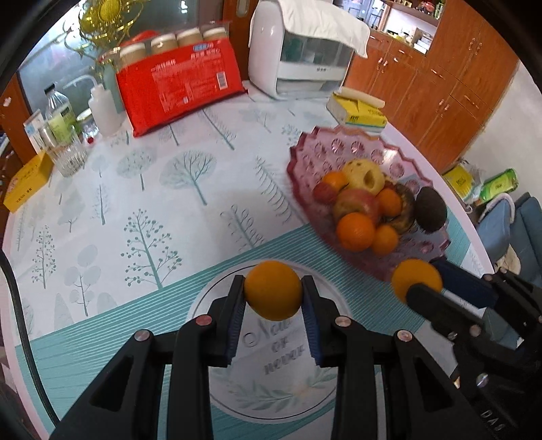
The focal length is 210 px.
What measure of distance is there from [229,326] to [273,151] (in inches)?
13.00

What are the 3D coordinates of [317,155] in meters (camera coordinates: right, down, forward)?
(0.074, -0.114, 0.301)

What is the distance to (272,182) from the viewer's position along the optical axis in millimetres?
318

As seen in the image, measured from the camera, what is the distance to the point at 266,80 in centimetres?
41.2

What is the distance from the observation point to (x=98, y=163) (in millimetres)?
300

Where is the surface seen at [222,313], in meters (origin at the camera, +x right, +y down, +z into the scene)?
(-0.021, 0.037, 0.085)

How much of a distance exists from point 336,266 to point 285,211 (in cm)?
10.4

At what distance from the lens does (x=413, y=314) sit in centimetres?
23.7

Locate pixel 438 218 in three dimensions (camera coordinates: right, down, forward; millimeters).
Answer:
(241, -15, 226)

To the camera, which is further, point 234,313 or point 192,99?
point 192,99

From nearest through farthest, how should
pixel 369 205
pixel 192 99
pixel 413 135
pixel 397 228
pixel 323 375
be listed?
pixel 323 375, pixel 369 205, pixel 397 228, pixel 192 99, pixel 413 135

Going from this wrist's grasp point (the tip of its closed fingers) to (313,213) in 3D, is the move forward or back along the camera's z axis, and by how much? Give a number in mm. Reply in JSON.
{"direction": "forward", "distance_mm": 99}

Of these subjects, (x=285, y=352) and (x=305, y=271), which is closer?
(x=285, y=352)

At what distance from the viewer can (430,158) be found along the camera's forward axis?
52.16 inches

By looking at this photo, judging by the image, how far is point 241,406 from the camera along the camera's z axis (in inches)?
6.52

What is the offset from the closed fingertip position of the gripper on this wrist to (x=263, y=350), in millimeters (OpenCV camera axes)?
(-6, 98, 72)

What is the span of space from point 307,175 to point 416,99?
1.807 m

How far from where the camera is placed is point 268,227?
278mm

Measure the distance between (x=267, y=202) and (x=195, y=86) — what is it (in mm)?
306

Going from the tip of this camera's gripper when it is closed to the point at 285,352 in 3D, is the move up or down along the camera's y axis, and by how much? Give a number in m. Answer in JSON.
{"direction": "down", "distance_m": 0.103}

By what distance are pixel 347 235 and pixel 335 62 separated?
49.7 centimetres

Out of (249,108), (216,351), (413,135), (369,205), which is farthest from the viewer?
(413,135)

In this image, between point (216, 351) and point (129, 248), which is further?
point (129, 248)

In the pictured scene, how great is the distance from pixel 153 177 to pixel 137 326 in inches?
9.00

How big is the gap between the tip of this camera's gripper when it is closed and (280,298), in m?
0.029

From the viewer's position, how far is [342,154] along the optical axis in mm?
326

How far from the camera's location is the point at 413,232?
0.899 ft
